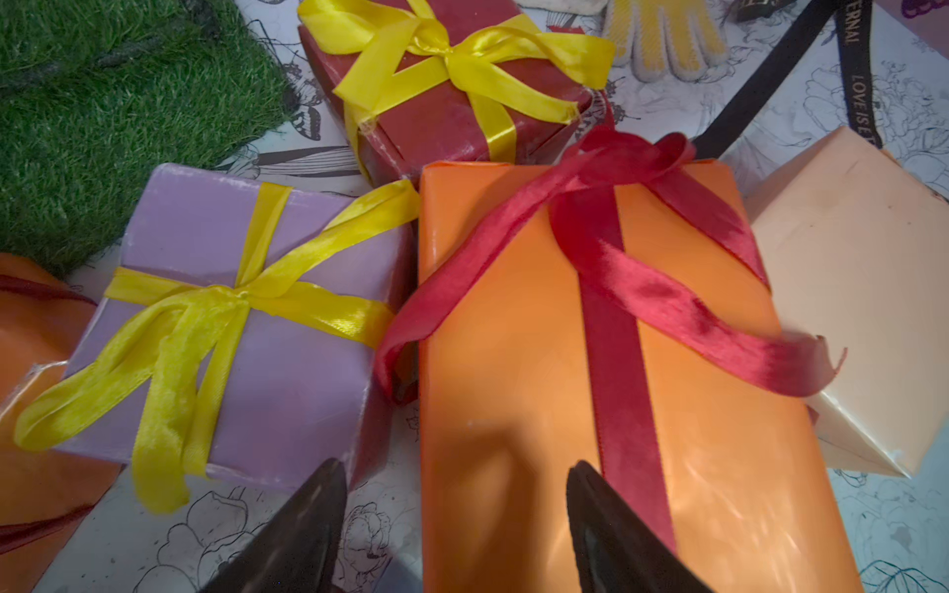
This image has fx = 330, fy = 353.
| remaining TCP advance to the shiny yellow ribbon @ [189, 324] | 5.5 cm |
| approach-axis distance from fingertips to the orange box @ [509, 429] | 1.8 cm |
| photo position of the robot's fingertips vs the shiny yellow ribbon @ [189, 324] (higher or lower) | lower |
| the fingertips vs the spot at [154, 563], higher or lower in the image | higher |
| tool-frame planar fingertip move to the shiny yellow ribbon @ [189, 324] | 11.1 cm left; 1.4 cm up |
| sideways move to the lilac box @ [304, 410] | 6.6 cm left |
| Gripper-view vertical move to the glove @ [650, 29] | up |
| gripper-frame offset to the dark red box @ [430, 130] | 1.6 cm left; 7.8 cm up; 14.3 cm forward |
